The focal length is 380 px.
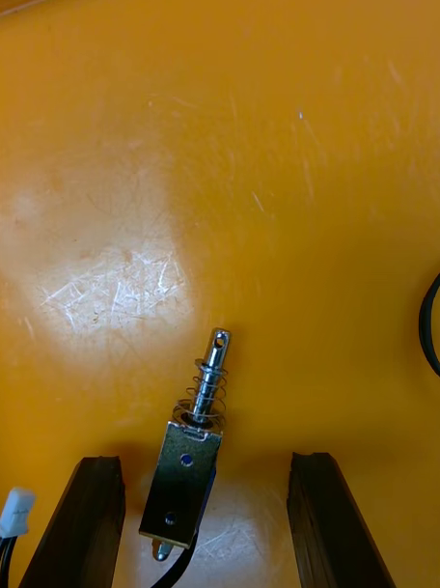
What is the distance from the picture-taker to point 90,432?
0.110 meters

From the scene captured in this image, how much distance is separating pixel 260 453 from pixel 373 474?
32 mm

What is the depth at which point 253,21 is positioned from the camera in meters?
0.098

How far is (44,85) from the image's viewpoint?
10.3cm

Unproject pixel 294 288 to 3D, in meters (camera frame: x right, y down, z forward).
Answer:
(0.020, -0.002, 0.103)

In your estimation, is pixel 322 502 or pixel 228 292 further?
pixel 228 292

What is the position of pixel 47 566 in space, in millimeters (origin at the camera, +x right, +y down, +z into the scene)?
(-32, 50, 69)

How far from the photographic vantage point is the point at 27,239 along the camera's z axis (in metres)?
0.106

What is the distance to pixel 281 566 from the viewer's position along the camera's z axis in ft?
0.360

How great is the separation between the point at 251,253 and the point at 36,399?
76 mm

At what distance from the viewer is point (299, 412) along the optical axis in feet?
0.347

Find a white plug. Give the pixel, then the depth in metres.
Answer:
(13, 515), 0.080 metres

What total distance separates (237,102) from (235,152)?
0.043 feet

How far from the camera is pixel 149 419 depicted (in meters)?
0.108

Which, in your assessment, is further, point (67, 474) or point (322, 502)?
point (67, 474)

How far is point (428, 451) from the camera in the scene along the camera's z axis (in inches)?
4.12

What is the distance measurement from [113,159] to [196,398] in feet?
0.225
